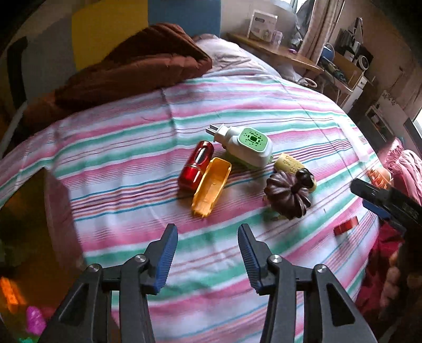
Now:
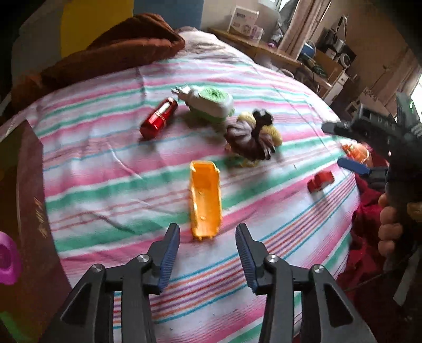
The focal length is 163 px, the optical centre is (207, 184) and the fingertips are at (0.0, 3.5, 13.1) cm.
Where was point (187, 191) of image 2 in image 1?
[229, 250]
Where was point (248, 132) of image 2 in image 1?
[288, 188]
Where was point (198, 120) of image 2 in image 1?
[235, 165]
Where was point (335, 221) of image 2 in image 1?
[353, 260]
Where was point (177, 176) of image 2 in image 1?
[220, 235]
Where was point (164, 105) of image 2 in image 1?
[200, 152]
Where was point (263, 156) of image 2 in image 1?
[300, 212]
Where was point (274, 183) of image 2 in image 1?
[306, 233]
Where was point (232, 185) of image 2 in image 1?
[268, 240]
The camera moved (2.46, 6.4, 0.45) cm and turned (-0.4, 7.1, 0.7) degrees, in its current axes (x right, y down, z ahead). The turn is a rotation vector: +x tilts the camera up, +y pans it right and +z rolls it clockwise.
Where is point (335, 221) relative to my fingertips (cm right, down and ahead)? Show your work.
In image 1: (353, 260)
Lens distortion: too large to triangulate
Estimated depth ≈ 18.6 cm
Right of the camera ≈ 19.6 cm
Down from the camera ≈ 5.6 cm
From the fingertips = (right, down, depth) - fingertips = (19.6, 5.6, 18.6) - (0.0, 3.5, 13.1) = (19.6, 2.1, 5.5) cm
If I closed now, would that point be between the fingertips? no
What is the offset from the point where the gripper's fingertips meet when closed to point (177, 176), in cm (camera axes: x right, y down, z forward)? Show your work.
In image 1: (220, 235)
Lens distortion: small
With the camera's turn undone = (220, 235) rotated by (0.4, -7.1, -0.7) degrees = (200, 234)
Disparity in y = 234 - 176 = 58 px
Pixels from centre = 234 - 184 = 50 px
Depth = (focal length * move down - pixels from centre * move ahead) / disparity = (163 * 6.4 - 50 * 0.45) / 58 = (1043.2 - 22.5) / 58 = 1020.7 / 58 = 17.6 cm
Right of the camera = (x - centre x) * depth / focal length = (177 - 207) * 17.6 / 163 = -3.2 cm
Down from the camera = (y - centre y) * depth / focal length = (176 - 184) * 17.6 / 163 = -0.9 cm
From the fingertips = (right, down, depth) - fingertips = (-3.2, -0.9, 17.6) - (0.0, 3.5, 13.1) = (-3.2, -4.4, 4.5) cm
If I closed now, would that point be between the fingertips? no
